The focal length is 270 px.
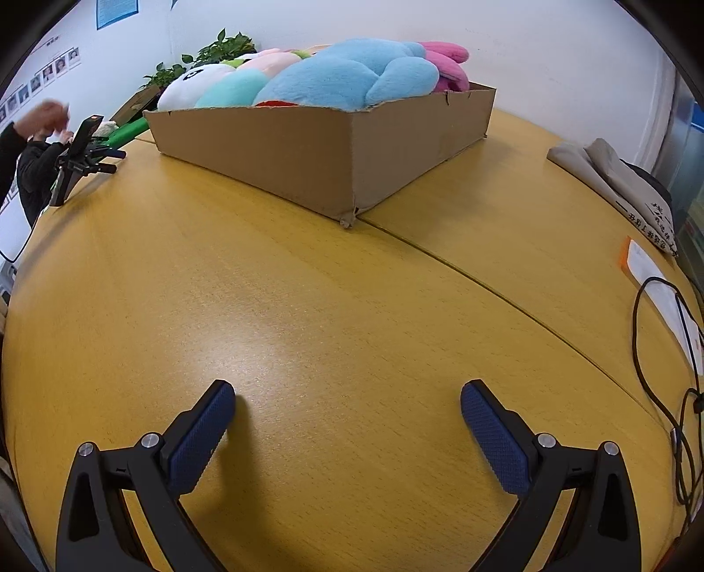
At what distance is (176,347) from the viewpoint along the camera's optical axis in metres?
0.124

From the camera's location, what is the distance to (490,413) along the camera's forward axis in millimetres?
79

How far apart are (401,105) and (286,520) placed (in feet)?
0.752

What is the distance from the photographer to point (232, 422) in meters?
0.103

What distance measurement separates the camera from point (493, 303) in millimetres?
142

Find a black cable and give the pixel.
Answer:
(660, 361)

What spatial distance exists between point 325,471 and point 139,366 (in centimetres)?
11.7

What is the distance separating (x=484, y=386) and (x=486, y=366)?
0.029 metres

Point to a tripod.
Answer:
(82, 154)

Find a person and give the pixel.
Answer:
[31, 150]

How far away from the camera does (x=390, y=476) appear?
0.092m

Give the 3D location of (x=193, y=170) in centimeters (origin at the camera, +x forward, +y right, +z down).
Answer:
(25.9, -18.9, -16.3)

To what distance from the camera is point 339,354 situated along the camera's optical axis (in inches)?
4.89

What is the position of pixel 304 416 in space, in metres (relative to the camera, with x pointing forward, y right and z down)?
(0.107, -0.019, 0.048)

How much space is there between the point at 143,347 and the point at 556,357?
0.240 metres

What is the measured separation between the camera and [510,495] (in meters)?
0.080

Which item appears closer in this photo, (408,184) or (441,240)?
(441,240)

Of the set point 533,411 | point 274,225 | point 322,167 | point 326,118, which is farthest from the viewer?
point 274,225

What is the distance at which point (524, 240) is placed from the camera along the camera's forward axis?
18.0cm
